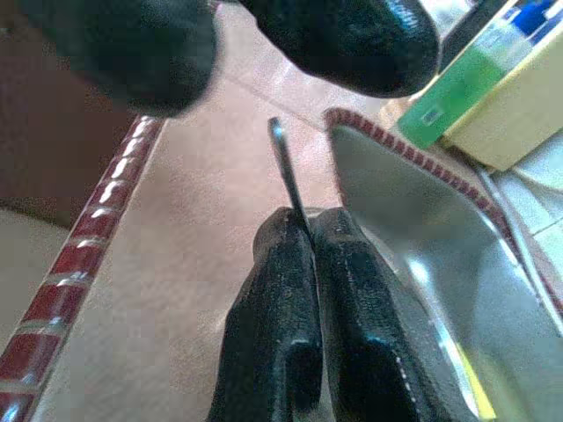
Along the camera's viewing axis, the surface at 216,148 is 24.0 cm out.
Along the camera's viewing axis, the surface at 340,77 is 8.7 cm out.
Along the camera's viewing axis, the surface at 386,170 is 47.5 cm out.
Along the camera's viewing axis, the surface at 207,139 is 24.0 cm out.
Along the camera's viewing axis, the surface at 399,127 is 49.8 cm out.
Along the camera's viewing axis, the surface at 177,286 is 15.8 cm out.
